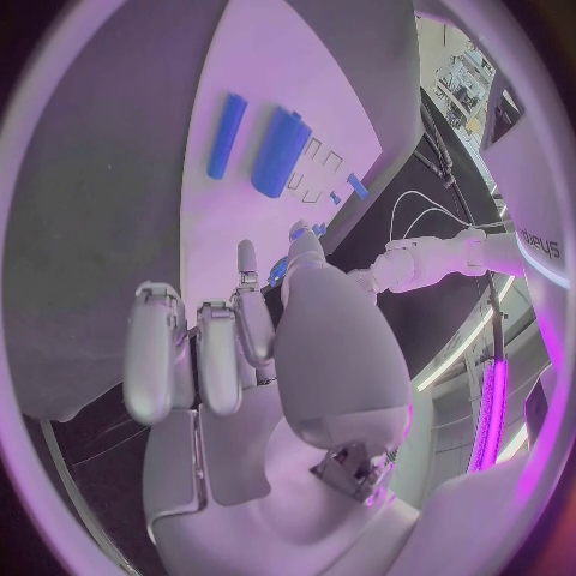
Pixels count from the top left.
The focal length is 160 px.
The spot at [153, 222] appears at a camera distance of 4 in.
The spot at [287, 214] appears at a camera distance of 10 in.
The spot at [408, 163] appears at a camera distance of 20 in.
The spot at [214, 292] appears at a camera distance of 11 in.
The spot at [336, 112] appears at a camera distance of 5 in.
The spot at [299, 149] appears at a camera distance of 5 in.
